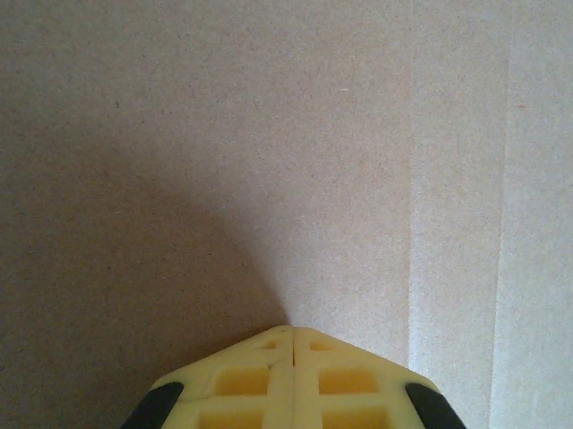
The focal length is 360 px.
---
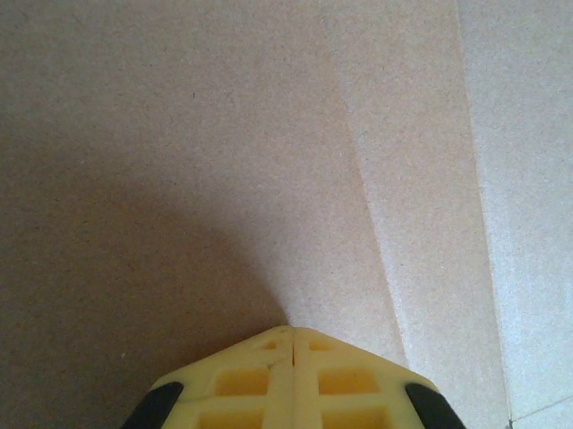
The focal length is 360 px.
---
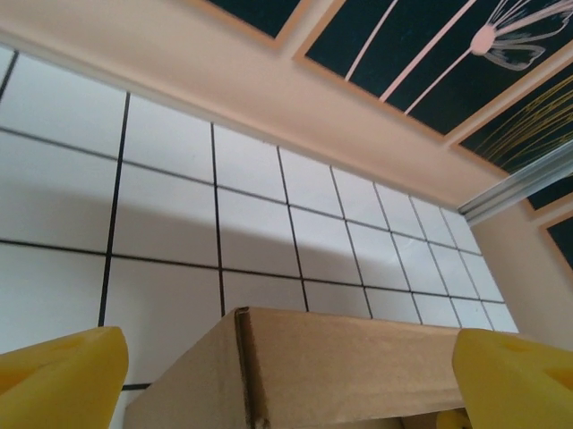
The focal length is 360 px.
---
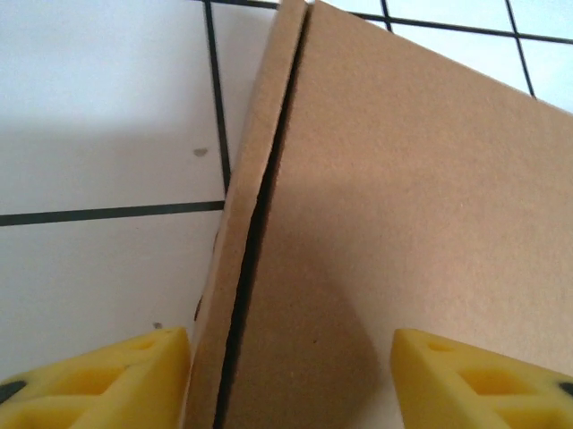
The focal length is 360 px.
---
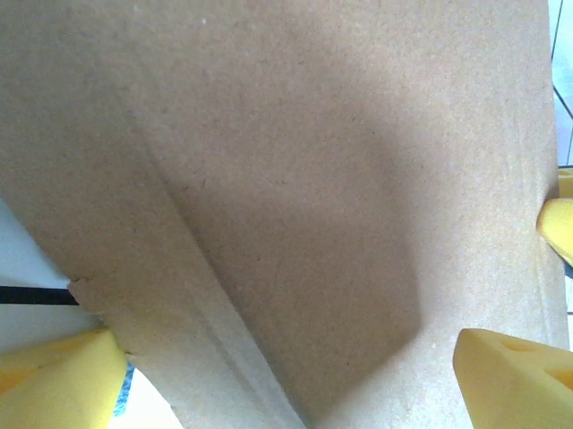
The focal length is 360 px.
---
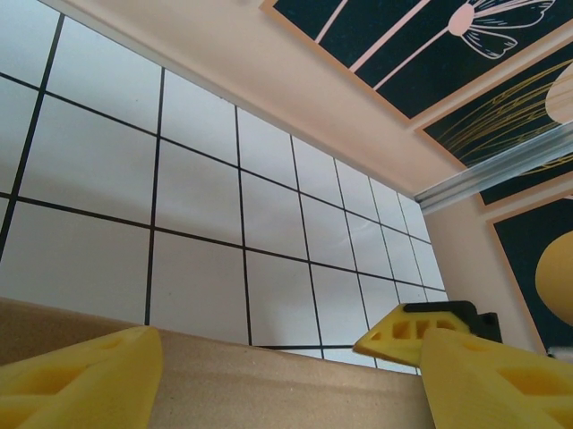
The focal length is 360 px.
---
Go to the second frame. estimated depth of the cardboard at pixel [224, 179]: 0.082 metres.
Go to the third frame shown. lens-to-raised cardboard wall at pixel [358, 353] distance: 0.169 metres.
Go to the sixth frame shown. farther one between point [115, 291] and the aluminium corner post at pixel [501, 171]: The aluminium corner post at pixel [501, 171].
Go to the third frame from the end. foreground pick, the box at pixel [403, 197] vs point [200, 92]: The box at pixel [403, 197].
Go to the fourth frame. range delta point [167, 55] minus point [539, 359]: 0.033 metres.
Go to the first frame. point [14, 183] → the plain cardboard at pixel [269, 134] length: 0.053 metres.
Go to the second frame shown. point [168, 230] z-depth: 0.078 metres.
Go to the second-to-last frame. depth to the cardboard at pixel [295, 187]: 0.067 metres.
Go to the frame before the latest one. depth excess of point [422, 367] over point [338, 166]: 0.033 metres.
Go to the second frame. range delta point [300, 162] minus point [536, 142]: -0.046 metres.
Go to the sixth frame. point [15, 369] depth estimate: 0.069 metres.
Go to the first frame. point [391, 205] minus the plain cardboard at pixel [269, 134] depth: 0.024 metres.
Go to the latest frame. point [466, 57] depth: 0.483 metres.
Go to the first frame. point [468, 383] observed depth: 0.146 metres.
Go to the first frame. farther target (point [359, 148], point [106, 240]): Point [359, 148].
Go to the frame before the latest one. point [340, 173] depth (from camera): 0.074 metres.
